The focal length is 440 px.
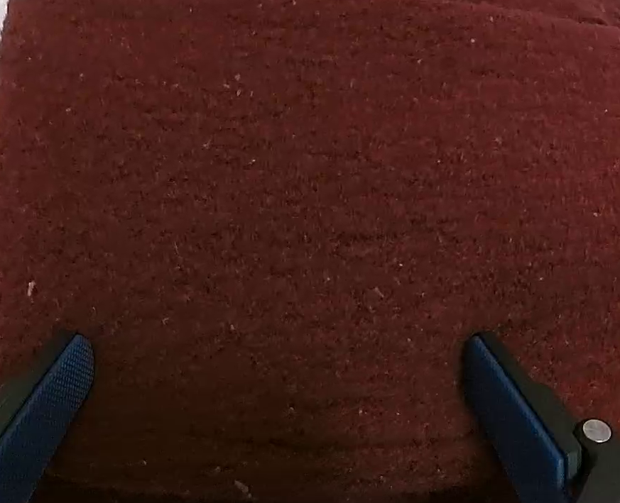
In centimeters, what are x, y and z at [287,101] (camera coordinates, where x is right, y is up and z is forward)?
(-0.6, 4.4, 12.2)

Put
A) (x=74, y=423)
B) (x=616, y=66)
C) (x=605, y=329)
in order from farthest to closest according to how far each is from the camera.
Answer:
(x=616, y=66) > (x=605, y=329) > (x=74, y=423)

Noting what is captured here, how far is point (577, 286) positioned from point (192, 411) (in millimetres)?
116

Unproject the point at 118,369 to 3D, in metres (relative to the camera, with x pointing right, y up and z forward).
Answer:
(-0.047, -0.031, 0.100)

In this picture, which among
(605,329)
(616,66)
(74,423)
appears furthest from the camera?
(616,66)

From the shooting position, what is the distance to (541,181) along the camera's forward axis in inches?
4.89

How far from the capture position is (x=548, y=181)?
124mm

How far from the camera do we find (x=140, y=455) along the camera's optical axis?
0.095 m

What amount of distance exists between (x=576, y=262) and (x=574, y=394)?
41mm

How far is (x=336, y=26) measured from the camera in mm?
130

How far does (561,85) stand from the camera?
13.6cm

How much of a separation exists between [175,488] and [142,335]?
0.041m

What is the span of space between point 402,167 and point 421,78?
0.033 m

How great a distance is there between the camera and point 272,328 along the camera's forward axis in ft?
0.350

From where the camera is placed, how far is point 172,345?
103 mm

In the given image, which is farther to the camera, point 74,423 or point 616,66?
point 616,66

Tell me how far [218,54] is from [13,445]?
4.74 inches

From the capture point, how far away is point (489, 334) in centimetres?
10.7

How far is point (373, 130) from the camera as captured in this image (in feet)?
0.401

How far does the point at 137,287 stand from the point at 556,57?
168 mm

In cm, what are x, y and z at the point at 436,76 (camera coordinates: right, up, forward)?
(4.2, 5.6, 12.9)

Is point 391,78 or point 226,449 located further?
point 391,78

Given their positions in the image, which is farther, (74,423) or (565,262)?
(565,262)
